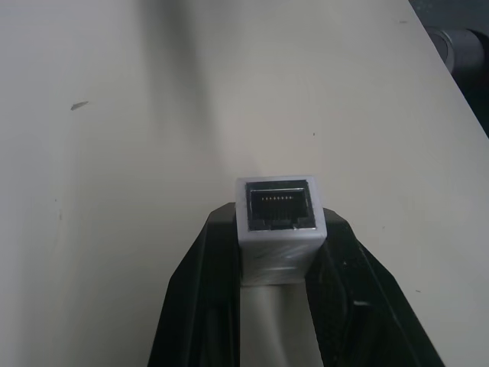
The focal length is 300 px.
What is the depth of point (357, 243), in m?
0.070
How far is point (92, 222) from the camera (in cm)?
10.6
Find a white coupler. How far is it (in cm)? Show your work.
Pixel: (279, 218)
Edge pixels: (237, 232), (325, 227)
Size in the image = sqrt((325 - 237)^2 + (232 - 227)^2) = 88 px
Physical size: about 2.1 cm
Distance from the camera = focal length * physical size / size in the image = 300 * 2.1 / 88 = 7.2 cm
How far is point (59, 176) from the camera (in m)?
0.113
